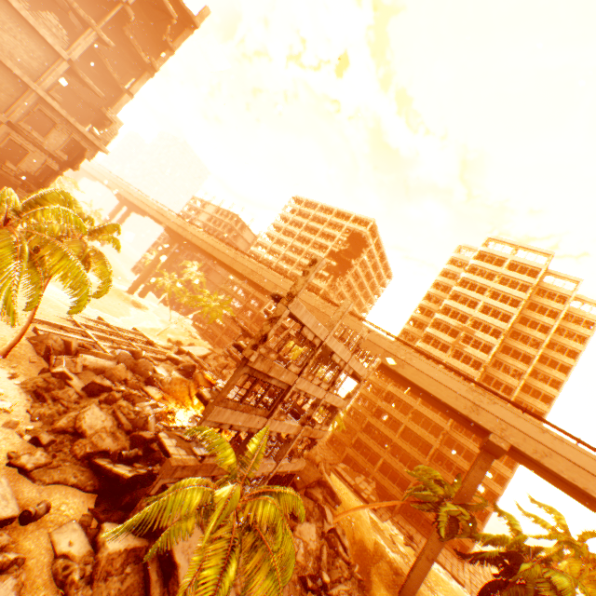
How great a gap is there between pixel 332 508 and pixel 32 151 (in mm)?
39094

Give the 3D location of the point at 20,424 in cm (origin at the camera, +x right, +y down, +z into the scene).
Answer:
(-1372, 623, 1471)

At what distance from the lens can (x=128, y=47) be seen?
2753 cm

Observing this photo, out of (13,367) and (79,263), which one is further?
(13,367)

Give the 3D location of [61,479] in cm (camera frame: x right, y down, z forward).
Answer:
(-1076, 825, 1358)

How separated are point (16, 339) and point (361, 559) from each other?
34.6 meters

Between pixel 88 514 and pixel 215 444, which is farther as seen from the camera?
pixel 88 514

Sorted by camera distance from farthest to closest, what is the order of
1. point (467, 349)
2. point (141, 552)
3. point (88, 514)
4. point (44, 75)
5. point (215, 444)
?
point (467, 349)
point (44, 75)
point (88, 514)
point (141, 552)
point (215, 444)

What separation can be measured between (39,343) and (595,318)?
2948 inches

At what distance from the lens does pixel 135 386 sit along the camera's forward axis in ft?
82.0

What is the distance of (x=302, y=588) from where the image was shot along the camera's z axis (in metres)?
17.2

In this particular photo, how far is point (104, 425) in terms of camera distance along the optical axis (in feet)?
55.8

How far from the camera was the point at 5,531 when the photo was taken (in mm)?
10305

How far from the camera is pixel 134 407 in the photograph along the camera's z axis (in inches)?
806

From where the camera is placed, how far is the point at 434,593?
31.1m

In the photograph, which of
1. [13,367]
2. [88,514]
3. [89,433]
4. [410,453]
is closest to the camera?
[88,514]

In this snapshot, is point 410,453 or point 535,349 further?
point 535,349

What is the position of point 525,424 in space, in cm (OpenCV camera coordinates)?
(2053, 1138, 2688)

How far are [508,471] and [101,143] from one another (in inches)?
2637

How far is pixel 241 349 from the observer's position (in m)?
14.3

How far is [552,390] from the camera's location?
159 feet

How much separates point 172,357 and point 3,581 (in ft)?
83.0

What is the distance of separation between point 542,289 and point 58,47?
68087mm
